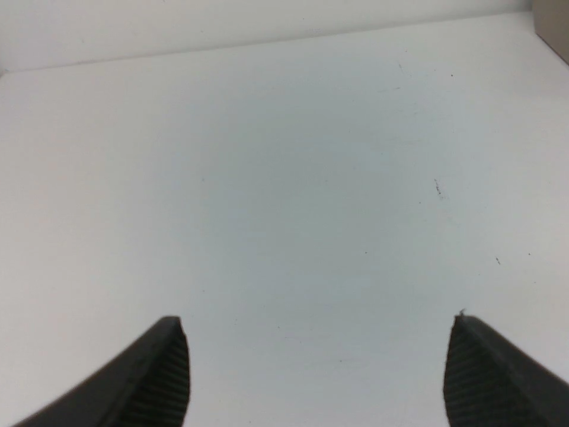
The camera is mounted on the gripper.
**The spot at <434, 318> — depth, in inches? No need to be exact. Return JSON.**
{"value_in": 12}

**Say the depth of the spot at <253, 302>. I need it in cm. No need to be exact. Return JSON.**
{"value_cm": 32}

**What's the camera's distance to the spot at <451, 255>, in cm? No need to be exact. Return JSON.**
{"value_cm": 33}

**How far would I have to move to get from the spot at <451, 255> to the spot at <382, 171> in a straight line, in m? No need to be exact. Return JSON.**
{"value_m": 0.10}

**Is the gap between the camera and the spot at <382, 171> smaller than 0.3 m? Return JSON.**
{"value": false}

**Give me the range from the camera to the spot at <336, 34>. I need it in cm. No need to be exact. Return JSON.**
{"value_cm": 60}

